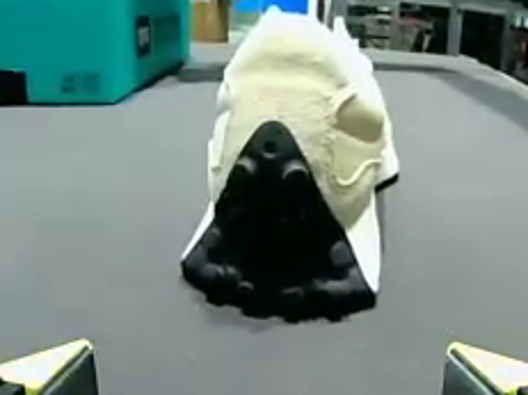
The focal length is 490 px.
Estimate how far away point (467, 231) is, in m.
0.28
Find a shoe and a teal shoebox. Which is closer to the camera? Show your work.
Shoe: pixel (286, 243), depth ~ 19.0 cm
Teal shoebox: pixel (83, 44), depth ~ 51.0 cm
Compare the depths: 19.0 < 51.0
Closer to the camera: shoe
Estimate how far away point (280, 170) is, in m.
0.17
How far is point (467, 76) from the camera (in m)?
0.82
